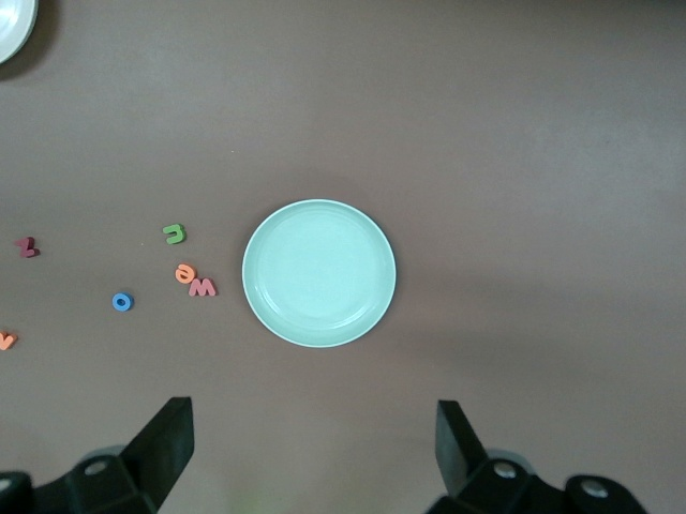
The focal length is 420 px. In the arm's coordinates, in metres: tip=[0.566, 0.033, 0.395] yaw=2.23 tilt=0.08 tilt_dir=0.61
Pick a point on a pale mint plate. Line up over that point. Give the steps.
Pale mint plate: pixel (317, 261)
Going straight down, the gripper lands at: (335, 246)
Error right in the image ≈ -0.025 m
Error up in the image ≈ -0.020 m
Image right, in the arm's axes = (cos(yaw), sin(yaw)) = (cos(2.23), sin(2.23)) = (-0.612, 0.790)
Image up, in the arm's axes = (-sin(yaw), cos(yaw)) = (-0.790, -0.612)
Move = error right * image right + error up * image up = -0.025 * (-0.612, 0.790) + (-0.020) * (-0.790, -0.612) = (0.031, -0.008) m
Goal = tip + move = (0.566, 0.033) + (0.031, -0.008) = (0.597, 0.025) m
Length of the move = sqrt(0.031^2 + (-0.008)^2) = 0.032 m
Lined up before the move (within 0.02 m)? 0.032 >= 0.02, so no
